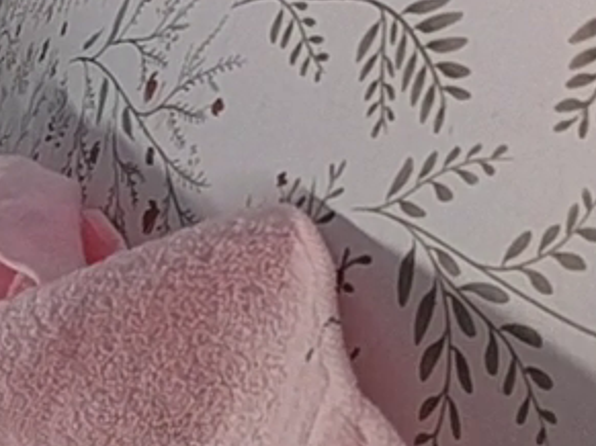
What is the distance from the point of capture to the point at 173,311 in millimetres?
156

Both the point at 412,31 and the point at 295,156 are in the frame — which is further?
the point at 295,156

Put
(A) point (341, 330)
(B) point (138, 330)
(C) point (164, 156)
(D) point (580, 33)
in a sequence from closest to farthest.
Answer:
(D) point (580, 33) < (A) point (341, 330) < (B) point (138, 330) < (C) point (164, 156)

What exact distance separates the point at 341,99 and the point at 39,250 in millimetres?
110

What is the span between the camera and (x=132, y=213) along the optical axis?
242mm

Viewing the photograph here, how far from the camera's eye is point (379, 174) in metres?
0.14

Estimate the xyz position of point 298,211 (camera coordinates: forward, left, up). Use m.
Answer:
(0.155, 0.000, 0.002)

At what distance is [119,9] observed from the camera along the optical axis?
31.0 centimetres

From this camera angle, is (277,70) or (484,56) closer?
(484,56)

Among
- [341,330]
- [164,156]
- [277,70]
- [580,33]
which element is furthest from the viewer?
[164,156]

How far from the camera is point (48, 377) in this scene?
0.546ft

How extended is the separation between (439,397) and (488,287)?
21 mm

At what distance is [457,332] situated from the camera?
118 millimetres

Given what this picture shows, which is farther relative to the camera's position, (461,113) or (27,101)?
(27,101)

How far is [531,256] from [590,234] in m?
0.01

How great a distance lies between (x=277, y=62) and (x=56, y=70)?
0.790 ft

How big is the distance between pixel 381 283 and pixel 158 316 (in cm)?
5.3

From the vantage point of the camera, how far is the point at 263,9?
0.20m

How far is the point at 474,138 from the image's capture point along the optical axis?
0.408 feet

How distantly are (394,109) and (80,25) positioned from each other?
271mm

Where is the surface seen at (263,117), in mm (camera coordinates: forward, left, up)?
(185, 9, 28)

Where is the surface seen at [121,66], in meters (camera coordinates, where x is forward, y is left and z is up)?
(0.289, 0.075, 0.068)

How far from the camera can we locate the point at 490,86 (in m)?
0.12
